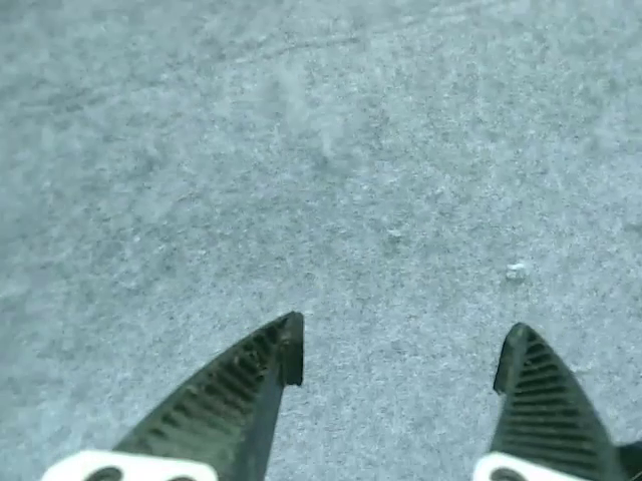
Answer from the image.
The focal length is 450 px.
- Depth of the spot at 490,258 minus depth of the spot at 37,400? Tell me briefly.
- By about 4 cm.
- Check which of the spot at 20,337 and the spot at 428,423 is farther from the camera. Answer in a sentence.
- It would be the spot at 428,423.
